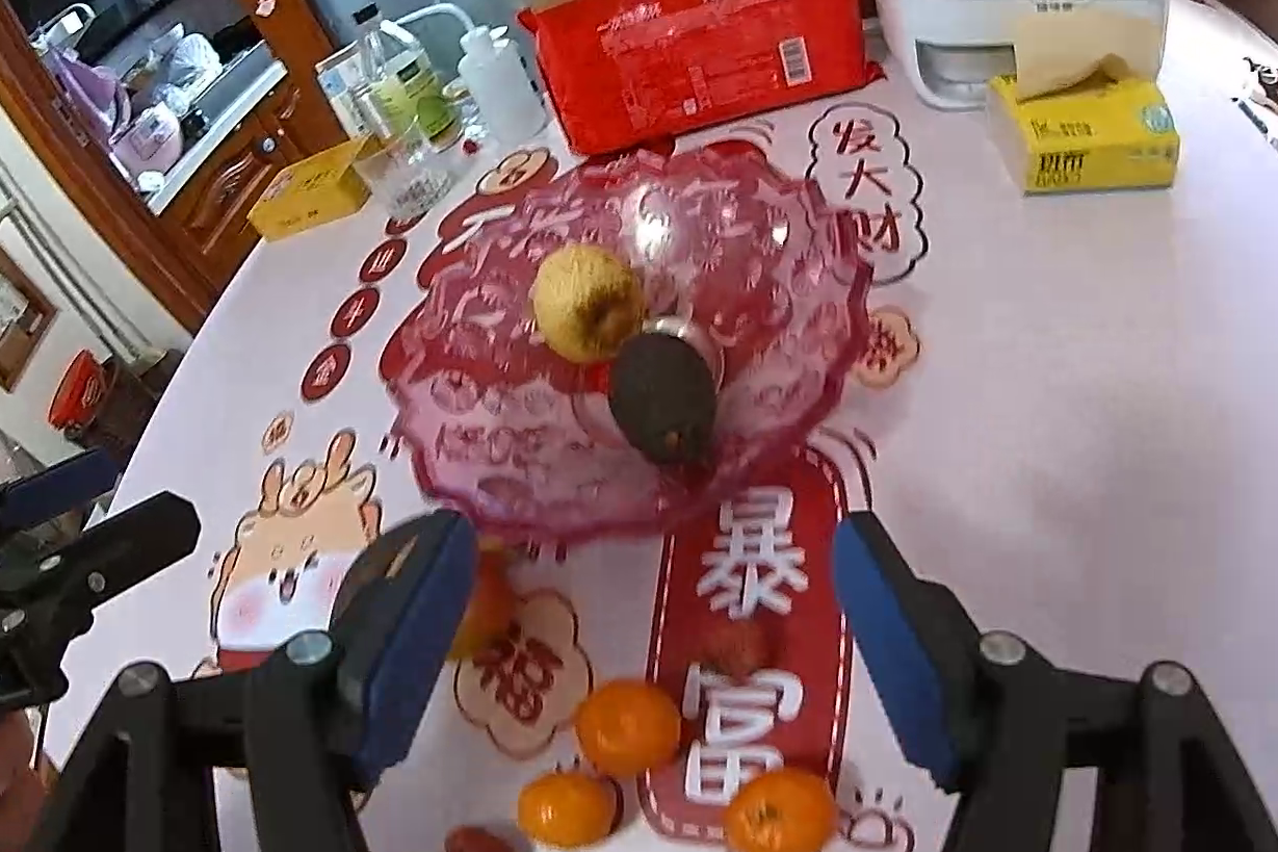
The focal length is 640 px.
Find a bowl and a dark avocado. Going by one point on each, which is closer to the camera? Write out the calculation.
Bowl: at (734, 249), depth ≈ 39.8 cm
Dark avocado: at (659, 380), depth ≈ 31.4 cm
Compare the depths: 31.4 < 39.8
Closer to the camera: dark avocado
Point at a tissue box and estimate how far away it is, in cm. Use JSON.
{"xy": [1110, 135], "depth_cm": 33.3}
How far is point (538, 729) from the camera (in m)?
0.270
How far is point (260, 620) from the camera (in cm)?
35.3
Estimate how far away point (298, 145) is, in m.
1.589
